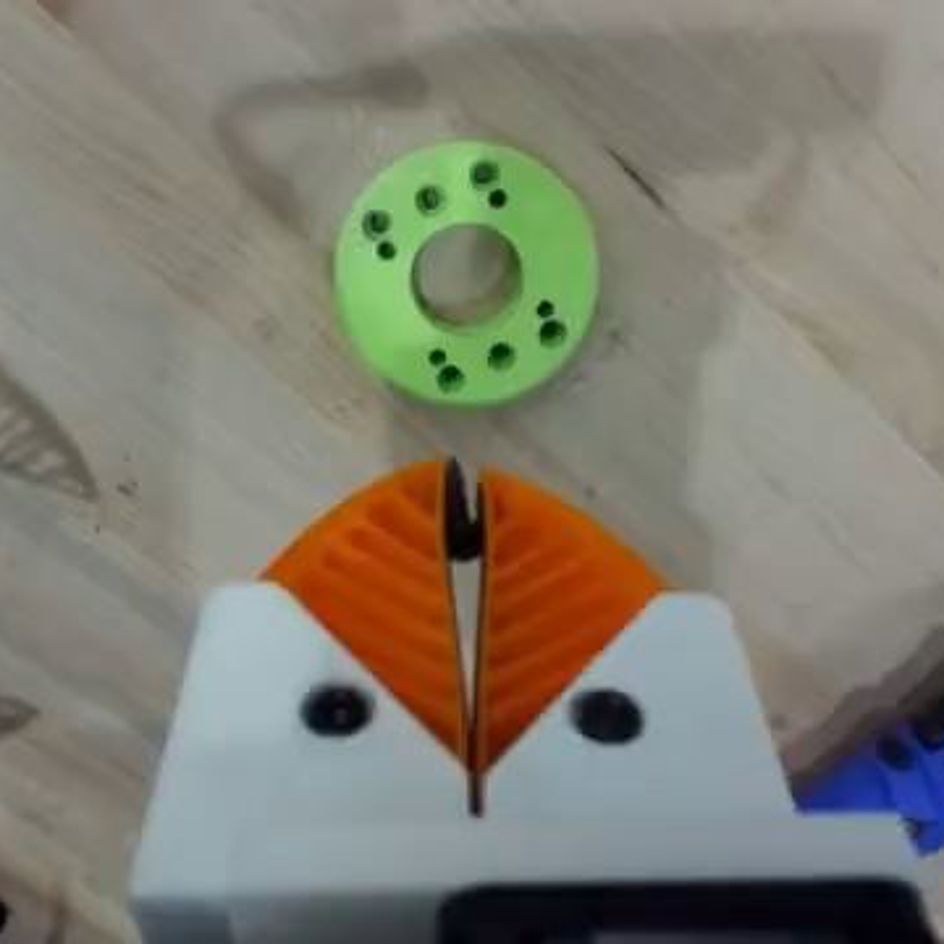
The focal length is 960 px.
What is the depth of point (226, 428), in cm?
35.5
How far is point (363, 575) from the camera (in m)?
0.145
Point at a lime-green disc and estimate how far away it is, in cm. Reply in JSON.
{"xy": [468, 276], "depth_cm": 33.3}
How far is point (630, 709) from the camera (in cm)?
11.7
